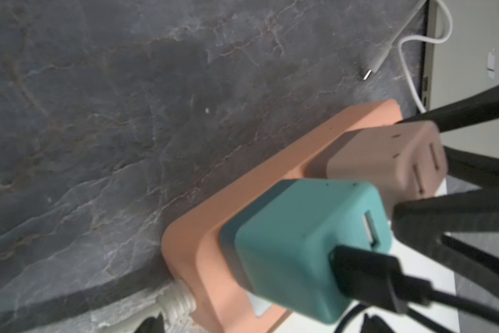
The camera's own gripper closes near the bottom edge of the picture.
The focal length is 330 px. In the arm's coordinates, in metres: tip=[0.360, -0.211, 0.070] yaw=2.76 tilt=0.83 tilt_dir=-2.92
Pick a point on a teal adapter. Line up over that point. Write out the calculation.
Teal adapter: pixel (278, 241)
Where the gripper would land: (216, 301)
Gap right in the image ≈ 0.003 m
Gap up in the image ≈ 0.025 m
Image right, in the arm's axes = (cos(yaw), sin(yaw)) = (cos(2.76), sin(2.76)) = (-0.928, 0.372)
Image up, in the arm's axes = (-sin(yaw), cos(yaw)) = (-0.372, -0.928)
Move = gap right × image right + gap up × image up = 0.003 × (-0.928, 0.372) + 0.025 × (-0.372, -0.928) = (-0.012, -0.022) m
Target = tip + move = (0.360, -0.211) + (-0.012, -0.022) = (0.348, -0.233) m
Distance to move = √((-0.012)² + (-0.022)²) = 0.025 m
Lined up to begin with (within 0.02 m)? 0.025 ≥ 0.02, so no
